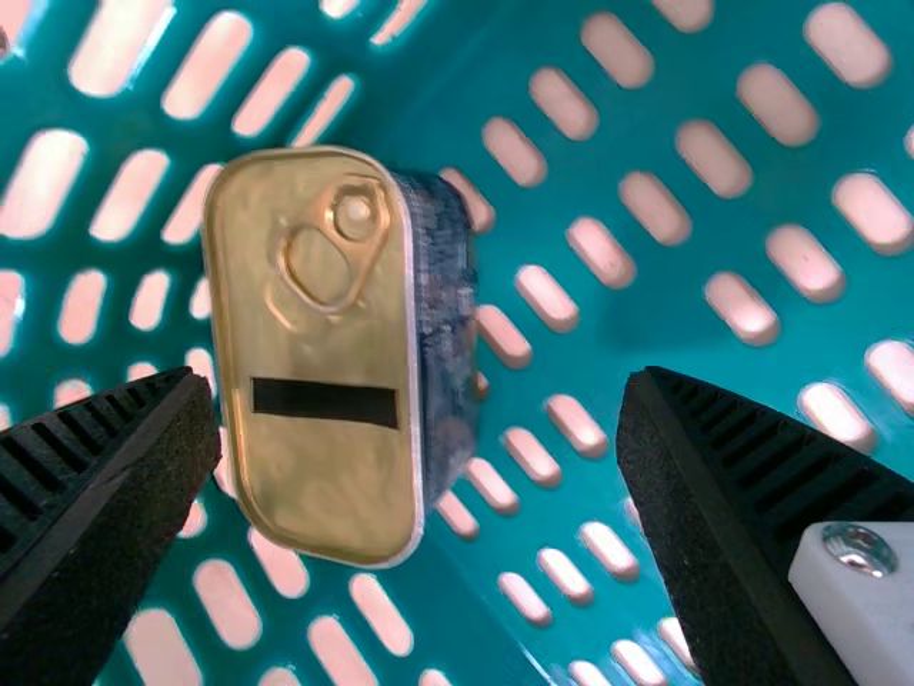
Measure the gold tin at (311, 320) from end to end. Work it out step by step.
Physical span ≈ 10.1 cm
Edges: (302, 148), (325, 558)
Span in the image = √((325 − 302)² + (558 − 148)²) = 411 px
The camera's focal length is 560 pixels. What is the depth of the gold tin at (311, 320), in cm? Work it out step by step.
Distance = focal length × physical span ÷ span in the image = 560 × 10.1 ÷ 411 = 13.8 cm
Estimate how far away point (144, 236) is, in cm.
13.4
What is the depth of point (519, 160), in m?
0.159
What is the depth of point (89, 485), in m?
0.080
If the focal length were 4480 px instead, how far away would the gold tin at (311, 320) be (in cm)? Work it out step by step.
Distance = focal length × physical span ÷ span in the image = 4480 × 10.1 ÷ 411 = 110.1 cm
